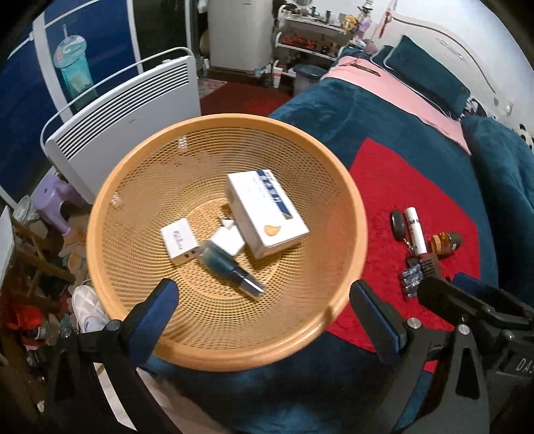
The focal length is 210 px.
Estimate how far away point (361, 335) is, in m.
0.21
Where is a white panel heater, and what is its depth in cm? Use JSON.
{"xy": [123, 117], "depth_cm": 60.6}
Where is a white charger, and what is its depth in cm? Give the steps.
Location: (227, 241)
Opposite edges: (218, 229), (243, 248)
Size in the image = sqrt((243 - 218)**2 + (248 - 229)**2) = 31 px
True size ~ 3.9 cm
Distance from the camera = focal length * true size / size in the image = 210 * 3.9 / 31 = 26.4 cm
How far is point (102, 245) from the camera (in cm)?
14.8
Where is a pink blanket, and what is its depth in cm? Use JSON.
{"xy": [401, 87], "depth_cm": 78.4}
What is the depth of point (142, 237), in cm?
21.9
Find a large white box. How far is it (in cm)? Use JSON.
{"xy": [265, 212], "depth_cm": 22.2}
